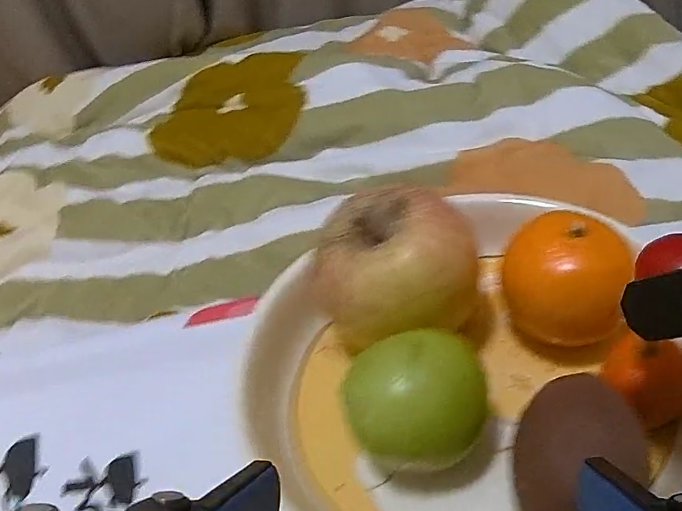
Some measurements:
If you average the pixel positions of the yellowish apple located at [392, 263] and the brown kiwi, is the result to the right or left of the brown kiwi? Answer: left
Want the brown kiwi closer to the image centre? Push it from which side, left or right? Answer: right
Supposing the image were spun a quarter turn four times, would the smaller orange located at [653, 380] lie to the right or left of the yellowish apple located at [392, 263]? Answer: right
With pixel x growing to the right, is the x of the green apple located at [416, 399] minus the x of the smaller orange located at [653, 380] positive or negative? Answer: negative
